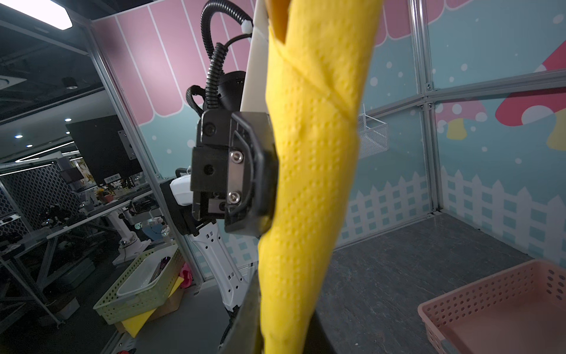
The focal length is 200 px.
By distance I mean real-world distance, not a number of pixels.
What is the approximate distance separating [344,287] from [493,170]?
1.803 feet

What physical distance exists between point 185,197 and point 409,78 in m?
0.82

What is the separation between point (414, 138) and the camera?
76.7 centimetres

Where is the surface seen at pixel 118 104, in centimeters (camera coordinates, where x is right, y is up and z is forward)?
(-52.8, 20.1, 65.3)

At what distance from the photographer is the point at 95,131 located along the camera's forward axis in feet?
2.44

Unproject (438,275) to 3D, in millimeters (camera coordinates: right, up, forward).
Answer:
(443, -273, 542)

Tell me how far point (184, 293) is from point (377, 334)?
691 millimetres

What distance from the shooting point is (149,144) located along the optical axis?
0.71m

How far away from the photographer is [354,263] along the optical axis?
0.67m

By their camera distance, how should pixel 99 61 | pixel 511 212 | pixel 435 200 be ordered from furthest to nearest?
pixel 435 200
pixel 99 61
pixel 511 212

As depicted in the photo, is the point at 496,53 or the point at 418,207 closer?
the point at 496,53

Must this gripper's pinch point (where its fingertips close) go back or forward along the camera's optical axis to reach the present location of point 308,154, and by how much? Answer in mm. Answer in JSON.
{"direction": "back", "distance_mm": 44}

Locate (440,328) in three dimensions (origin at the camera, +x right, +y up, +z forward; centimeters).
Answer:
(34.8, -31.7, 42.1)

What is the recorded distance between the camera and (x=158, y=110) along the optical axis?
685 mm

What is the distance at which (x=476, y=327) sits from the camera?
1.358 ft

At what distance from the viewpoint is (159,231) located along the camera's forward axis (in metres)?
1.24

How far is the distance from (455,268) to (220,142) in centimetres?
72.8

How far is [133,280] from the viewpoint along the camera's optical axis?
30.40 inches

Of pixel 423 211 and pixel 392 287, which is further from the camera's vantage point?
pixel 423 211

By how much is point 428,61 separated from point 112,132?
118.8 centimetres

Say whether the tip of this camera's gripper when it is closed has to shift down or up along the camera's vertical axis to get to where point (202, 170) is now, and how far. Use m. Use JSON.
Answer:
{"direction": "up", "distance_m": 0.050}

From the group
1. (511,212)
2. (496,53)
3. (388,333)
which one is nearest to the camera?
(388,333)

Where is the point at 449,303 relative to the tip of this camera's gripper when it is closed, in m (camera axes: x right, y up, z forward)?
(0.362, -0.212, 0.320)

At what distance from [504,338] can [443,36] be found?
736 millimetres

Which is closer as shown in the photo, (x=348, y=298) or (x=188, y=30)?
(x=348, y=298)

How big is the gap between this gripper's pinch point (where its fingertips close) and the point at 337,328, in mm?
542

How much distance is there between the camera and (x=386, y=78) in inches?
27.91
